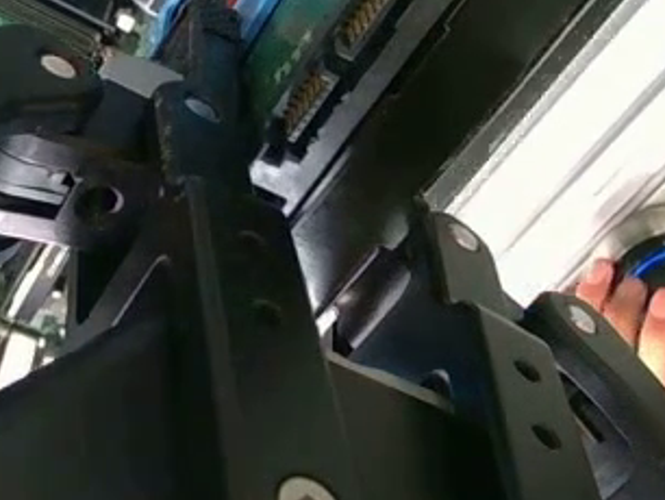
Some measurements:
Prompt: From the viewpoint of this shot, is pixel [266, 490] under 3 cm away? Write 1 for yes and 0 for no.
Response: 0

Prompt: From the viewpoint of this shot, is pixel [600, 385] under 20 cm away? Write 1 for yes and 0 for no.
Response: 1

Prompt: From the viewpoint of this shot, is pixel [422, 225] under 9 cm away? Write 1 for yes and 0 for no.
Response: 0

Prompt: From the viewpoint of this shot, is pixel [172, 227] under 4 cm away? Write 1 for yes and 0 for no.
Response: 0

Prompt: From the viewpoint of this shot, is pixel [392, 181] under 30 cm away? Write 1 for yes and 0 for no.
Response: 1

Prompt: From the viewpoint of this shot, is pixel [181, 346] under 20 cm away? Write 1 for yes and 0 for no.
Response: 1

